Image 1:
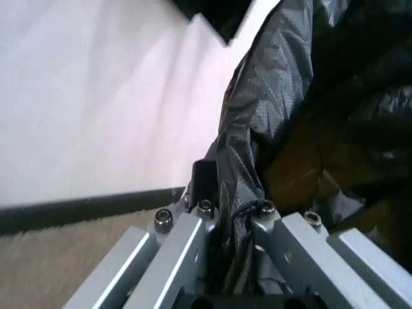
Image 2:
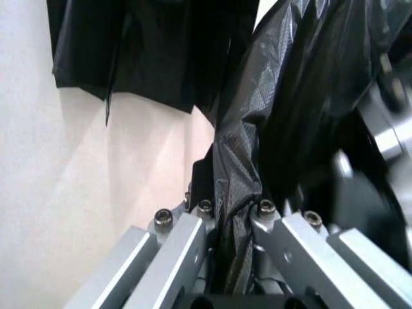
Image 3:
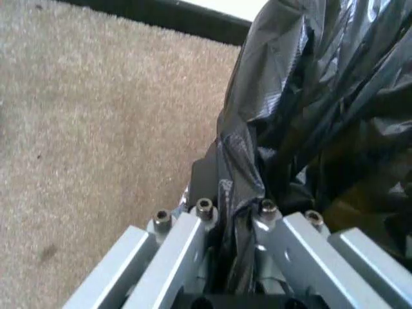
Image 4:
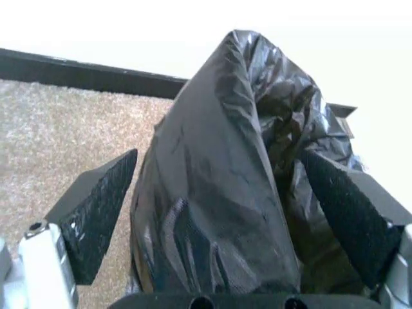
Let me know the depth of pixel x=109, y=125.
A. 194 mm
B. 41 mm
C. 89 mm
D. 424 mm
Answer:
D
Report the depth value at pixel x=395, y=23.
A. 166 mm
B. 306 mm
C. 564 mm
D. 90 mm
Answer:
C
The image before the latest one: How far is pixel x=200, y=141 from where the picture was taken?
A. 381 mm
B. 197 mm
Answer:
A
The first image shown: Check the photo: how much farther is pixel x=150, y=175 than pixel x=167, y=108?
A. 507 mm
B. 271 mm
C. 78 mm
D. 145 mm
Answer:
C
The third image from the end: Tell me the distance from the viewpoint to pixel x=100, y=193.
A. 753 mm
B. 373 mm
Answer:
B
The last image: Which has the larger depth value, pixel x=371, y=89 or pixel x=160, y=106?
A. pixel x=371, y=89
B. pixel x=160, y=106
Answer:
A
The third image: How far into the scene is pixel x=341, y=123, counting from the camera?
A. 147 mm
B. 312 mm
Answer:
A
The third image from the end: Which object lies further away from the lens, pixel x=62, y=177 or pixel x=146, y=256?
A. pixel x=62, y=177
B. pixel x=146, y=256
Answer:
A
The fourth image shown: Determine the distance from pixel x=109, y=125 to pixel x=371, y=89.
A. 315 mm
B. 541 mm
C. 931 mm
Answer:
C
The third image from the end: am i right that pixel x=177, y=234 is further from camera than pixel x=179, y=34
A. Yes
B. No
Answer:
B
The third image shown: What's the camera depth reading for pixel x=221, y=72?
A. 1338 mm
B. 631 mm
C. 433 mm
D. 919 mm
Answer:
C
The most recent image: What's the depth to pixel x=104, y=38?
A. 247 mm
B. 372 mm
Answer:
B
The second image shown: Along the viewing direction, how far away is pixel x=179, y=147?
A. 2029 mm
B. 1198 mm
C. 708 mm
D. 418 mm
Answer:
D
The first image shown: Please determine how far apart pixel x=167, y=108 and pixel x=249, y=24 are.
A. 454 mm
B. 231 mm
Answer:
B
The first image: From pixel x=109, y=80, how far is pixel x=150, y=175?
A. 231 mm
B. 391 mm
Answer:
A
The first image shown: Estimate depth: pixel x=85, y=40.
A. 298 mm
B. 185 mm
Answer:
A
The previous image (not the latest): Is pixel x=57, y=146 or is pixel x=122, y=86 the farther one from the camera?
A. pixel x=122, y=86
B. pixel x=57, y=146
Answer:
A
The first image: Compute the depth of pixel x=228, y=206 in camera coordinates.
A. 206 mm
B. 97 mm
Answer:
B
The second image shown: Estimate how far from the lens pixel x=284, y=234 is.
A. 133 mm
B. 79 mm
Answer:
B
